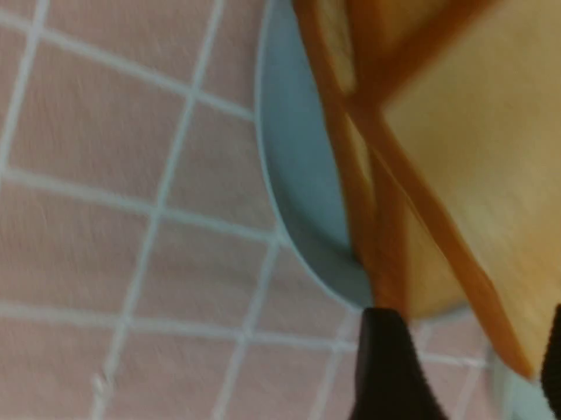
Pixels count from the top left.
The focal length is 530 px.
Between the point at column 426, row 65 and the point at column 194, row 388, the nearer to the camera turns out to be the point at column 426, row 65.
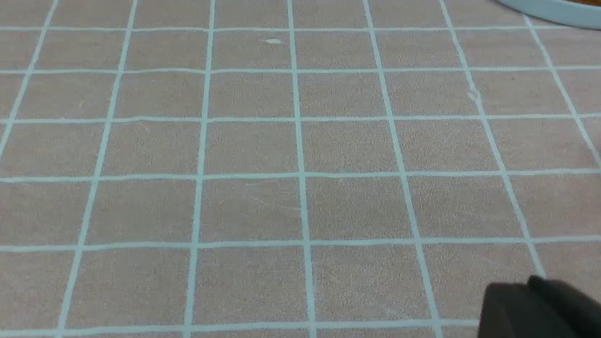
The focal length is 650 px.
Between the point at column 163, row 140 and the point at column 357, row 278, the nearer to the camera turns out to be the point at column 357, row 278.
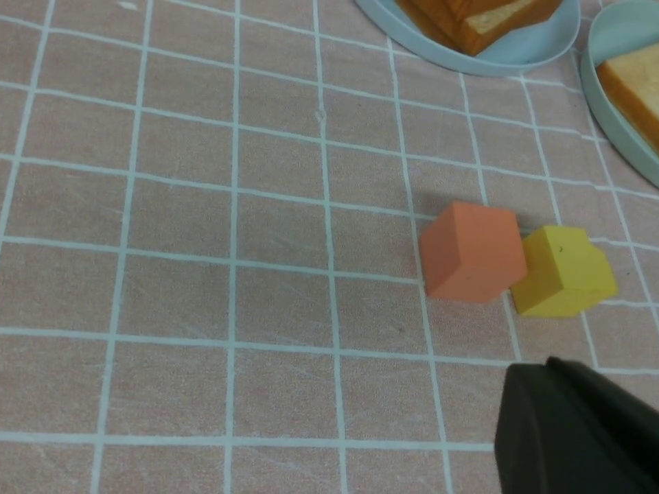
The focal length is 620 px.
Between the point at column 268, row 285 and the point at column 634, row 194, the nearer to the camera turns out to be the point at column 268, row 285.
